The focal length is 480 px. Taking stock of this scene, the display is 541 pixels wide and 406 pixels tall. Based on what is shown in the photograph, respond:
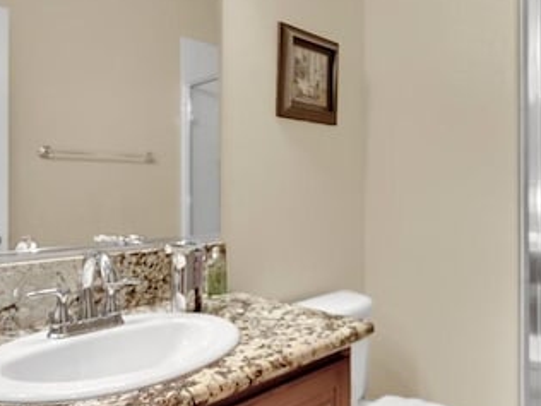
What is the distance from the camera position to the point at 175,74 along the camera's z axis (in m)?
1.35

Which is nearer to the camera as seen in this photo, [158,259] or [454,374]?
[158,259]

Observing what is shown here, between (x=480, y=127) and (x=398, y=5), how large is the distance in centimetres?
61

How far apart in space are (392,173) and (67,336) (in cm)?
134

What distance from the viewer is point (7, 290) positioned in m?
1.07

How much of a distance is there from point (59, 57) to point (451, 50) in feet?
4.34

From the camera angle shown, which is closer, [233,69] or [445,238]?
[233,69]

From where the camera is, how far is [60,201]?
1166 millimetres

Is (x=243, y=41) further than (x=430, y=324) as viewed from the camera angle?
No

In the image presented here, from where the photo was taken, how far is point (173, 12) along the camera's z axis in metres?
1.35

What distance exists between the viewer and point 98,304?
110 cm

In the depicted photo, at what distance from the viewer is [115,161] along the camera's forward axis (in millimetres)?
1248

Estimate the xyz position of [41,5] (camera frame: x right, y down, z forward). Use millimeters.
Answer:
(-515, -451, 1131)

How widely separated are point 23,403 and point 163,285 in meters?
0.61

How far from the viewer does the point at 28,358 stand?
3.01 feet

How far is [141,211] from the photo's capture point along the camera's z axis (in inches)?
51.4

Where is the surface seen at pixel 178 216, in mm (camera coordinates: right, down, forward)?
(-252, 36, 1380)

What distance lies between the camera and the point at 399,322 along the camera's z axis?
192cm

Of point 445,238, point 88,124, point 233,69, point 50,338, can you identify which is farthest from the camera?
point 445,238

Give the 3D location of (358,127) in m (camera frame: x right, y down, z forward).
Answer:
(0.38, -0.32, 1.96)

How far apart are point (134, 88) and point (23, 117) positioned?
28 centimetres

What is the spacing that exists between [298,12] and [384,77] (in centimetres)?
47

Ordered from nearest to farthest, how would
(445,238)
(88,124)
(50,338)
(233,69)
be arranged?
(50,338) < (88,124) < (233,69) < (445,238)
